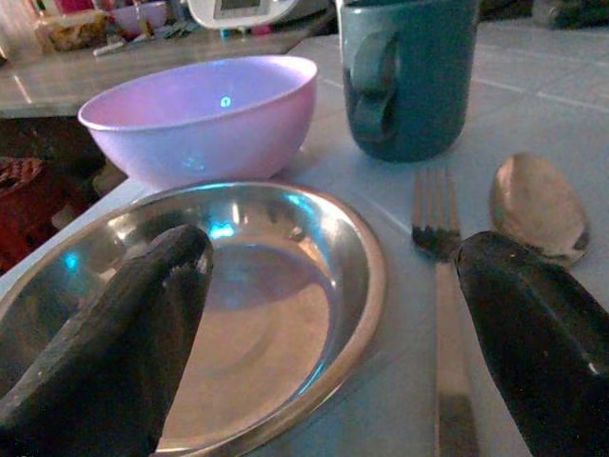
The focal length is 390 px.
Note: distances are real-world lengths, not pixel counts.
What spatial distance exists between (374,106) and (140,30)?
878 millimetres

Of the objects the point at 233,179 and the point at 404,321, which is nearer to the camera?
the point at 404,321

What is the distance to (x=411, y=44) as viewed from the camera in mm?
190

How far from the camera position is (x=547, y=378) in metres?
0.06

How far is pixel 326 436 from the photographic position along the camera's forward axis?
0.357ft

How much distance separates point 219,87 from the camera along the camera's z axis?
0.924ft

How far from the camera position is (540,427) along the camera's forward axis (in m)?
0.07

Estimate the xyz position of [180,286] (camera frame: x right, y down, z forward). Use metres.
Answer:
(-0.025, 0.013, 0.078)

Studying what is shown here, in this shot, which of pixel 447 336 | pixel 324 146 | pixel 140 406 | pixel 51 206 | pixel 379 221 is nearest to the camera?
pixel 140 406

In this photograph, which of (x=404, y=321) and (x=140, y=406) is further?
(x=404, y=321)

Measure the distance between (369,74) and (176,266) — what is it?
160 millimetres

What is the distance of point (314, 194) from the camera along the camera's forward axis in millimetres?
171

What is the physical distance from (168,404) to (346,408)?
0.06m

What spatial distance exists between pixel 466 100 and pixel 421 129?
0.119 feet

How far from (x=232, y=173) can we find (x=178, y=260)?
0.13m

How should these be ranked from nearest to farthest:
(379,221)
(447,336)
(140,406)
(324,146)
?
1. (140,406)
2. (447,336)
3. (379,221)
4. (324,146)

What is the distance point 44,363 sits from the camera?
0.178 feet

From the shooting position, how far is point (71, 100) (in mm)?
505

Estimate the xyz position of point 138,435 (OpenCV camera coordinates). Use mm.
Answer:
(-28, 36, 65)

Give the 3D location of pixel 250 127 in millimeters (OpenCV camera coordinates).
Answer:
(-26, -47, 187)

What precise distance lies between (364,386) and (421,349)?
23 mm

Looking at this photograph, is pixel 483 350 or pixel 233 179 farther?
pixel 233 179

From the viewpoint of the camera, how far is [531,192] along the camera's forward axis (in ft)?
0.54
